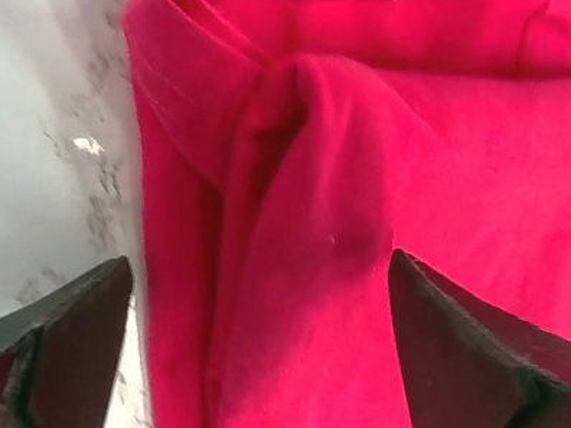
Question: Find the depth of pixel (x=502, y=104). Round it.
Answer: roughly 0.16 metres

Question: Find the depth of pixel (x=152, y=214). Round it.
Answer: roughly 0.15 metres

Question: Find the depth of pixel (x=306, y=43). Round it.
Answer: roughly 0.16 metres

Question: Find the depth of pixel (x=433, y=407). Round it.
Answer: roughly 0.11 metres

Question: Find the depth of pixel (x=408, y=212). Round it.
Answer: roughly 0.15 metres

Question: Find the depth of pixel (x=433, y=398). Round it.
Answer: roughly 0.11 metres

